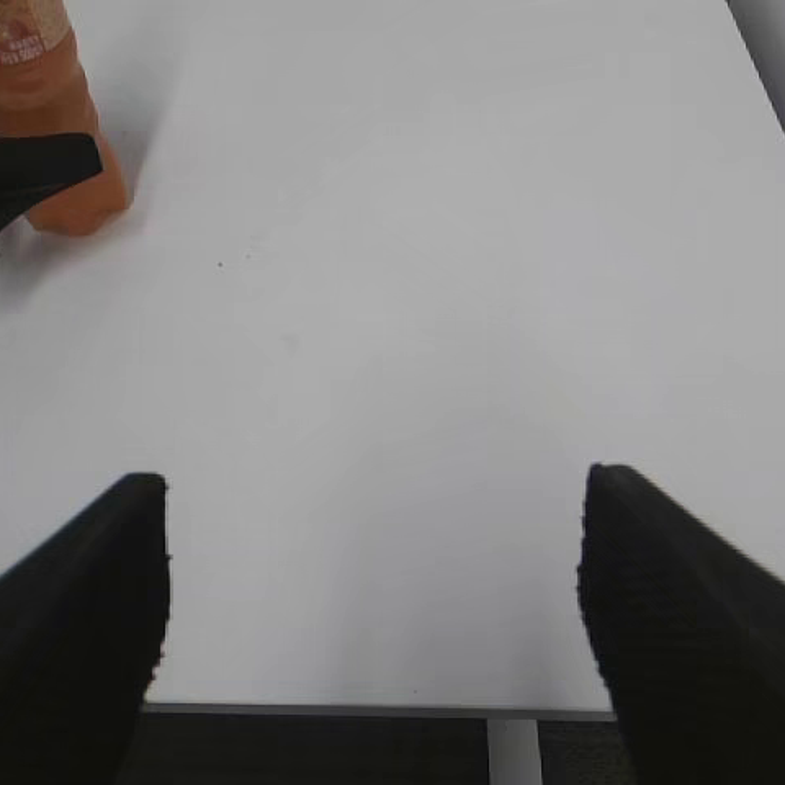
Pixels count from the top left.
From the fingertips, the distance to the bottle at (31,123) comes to 14.6 inches.
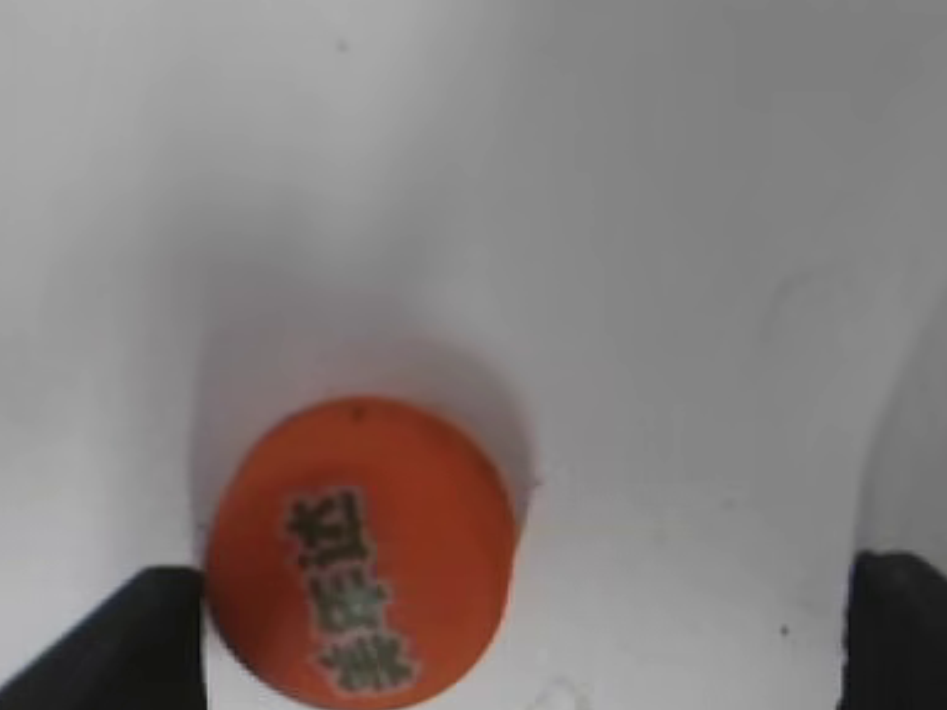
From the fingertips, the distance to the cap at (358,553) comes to 0.9 inches.
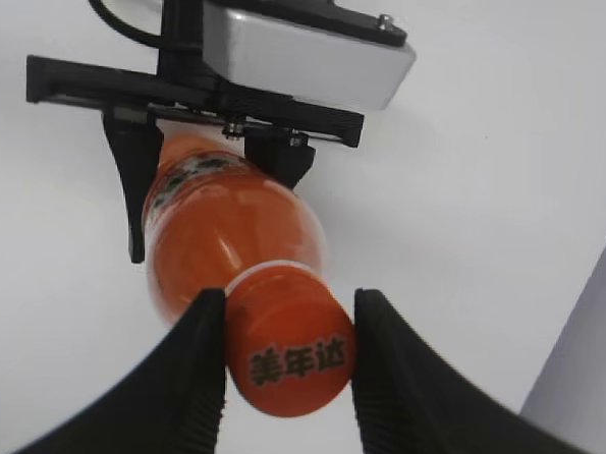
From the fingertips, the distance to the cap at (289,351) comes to 0.5 inches.
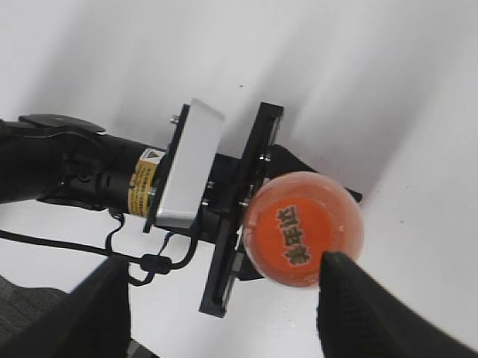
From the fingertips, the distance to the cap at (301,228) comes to 2.0 inches.
